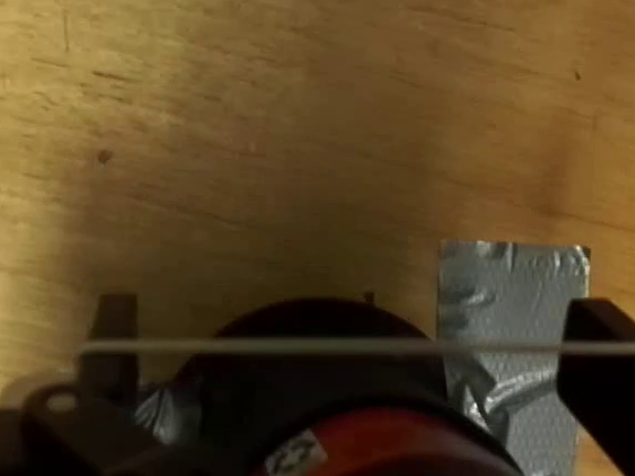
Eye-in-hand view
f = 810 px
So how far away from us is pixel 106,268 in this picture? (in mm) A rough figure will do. 241 millimetres
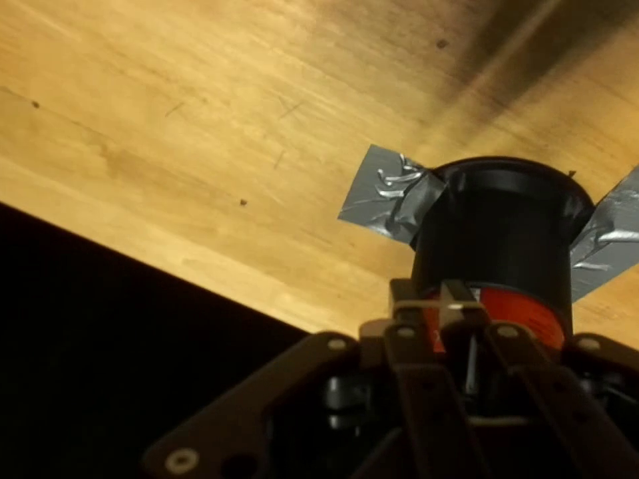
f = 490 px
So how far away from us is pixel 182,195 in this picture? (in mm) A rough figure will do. 336 millimetres
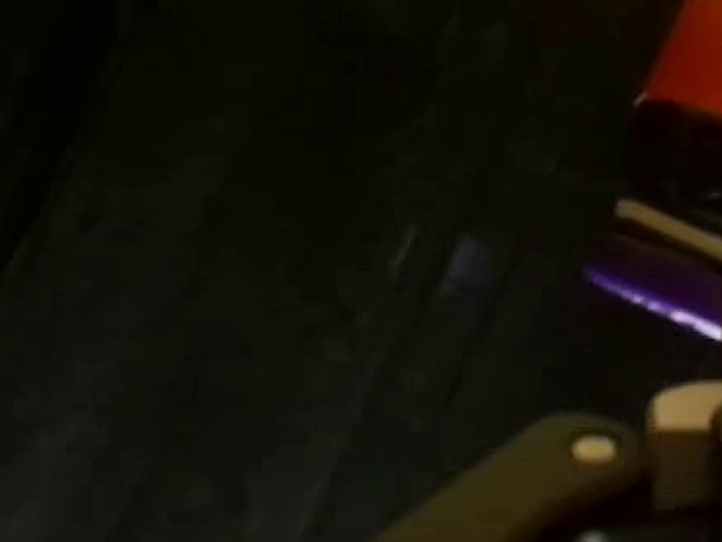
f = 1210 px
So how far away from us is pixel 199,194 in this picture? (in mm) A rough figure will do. 798 millimetres
